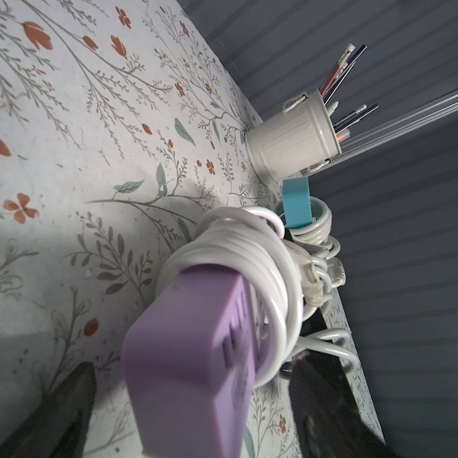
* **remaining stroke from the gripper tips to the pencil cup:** 31.2 cm
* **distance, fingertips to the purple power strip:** 2.8 cm
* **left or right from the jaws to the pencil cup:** right
